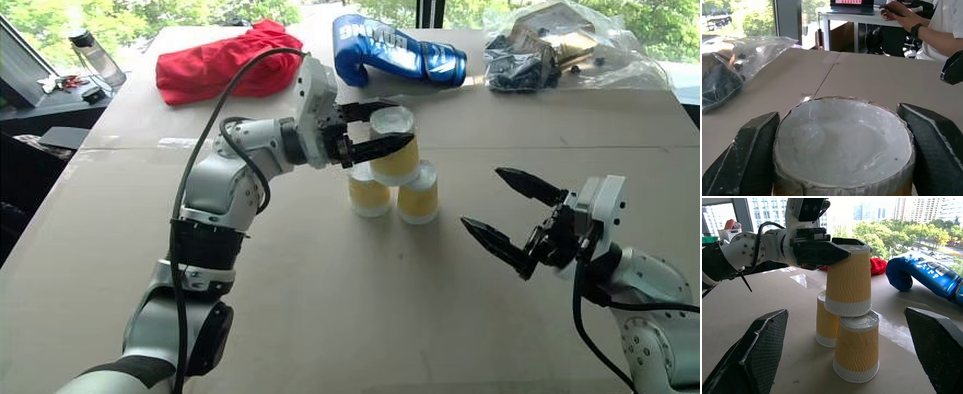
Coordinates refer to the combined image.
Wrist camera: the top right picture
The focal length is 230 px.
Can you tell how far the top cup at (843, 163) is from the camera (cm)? 7.7 cm
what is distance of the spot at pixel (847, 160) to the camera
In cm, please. 7.8 cm
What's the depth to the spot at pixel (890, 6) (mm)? 963 mm
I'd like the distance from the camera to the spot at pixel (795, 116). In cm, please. 9.5 cm
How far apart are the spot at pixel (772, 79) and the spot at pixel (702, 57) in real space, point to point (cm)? 13.9 cm
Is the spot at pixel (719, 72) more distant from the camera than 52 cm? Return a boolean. false
